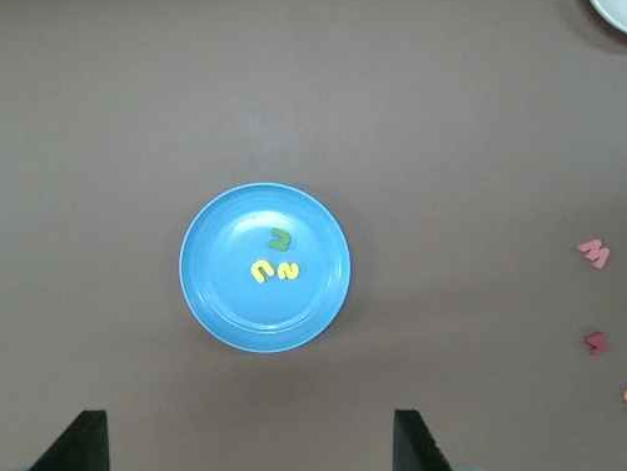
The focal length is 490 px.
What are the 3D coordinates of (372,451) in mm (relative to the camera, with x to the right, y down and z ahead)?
(72, 267, 602)

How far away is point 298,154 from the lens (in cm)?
57.6

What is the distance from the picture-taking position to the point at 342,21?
1.863ft

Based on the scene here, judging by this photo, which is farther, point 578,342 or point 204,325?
point 578,342

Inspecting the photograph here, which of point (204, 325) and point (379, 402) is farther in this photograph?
point (379, 402)

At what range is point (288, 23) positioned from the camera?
1.856ft

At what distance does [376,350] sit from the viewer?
595 millimetres

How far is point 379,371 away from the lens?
0.60m

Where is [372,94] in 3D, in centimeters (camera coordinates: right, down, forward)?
(6.8, -16.5, 57.5)

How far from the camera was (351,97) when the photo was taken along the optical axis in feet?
1.88

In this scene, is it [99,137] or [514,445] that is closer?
[99,137]

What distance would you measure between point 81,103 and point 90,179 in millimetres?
91

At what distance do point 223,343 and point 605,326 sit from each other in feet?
1.52

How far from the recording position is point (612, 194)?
59.3cm

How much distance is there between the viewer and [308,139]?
575 millimetres

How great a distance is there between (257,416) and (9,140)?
0.45 metres

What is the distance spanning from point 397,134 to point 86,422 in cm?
50.4

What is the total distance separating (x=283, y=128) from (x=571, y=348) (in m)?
0.44

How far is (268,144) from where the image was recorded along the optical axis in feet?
1.88

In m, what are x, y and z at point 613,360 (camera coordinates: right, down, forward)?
(0.363, 0.151, 0.607)

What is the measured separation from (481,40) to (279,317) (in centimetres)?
40.1
